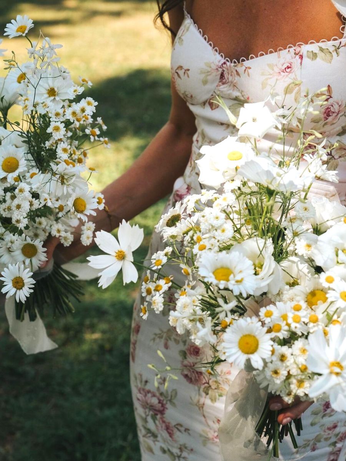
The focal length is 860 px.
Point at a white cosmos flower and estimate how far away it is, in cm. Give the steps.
Location: (117, 254)
Edges: (103, 287), (129, 224)
Span in pixels = sqrt((129 - 103)**2 + (287 - 224)**2) = 68 px
Physical span ~ 9.0 cm
Distance = focal length * physical span / span in pixels = 860 * 9.0 / 68 = 113.8 cm
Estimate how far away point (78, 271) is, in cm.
145.5
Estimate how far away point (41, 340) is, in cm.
146.1
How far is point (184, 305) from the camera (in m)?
1.044
